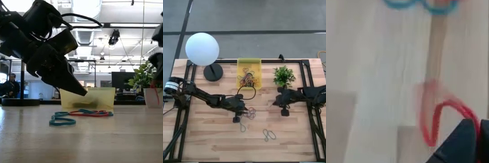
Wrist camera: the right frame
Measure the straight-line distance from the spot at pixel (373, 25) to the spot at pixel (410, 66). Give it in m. 0.045m
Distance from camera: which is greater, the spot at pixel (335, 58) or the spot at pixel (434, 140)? The spot at pixel (335, 58)
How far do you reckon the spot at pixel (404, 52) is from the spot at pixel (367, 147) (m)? 0.072m
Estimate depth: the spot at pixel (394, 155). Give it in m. 0.180m
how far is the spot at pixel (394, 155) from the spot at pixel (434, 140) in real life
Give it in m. 0.027m
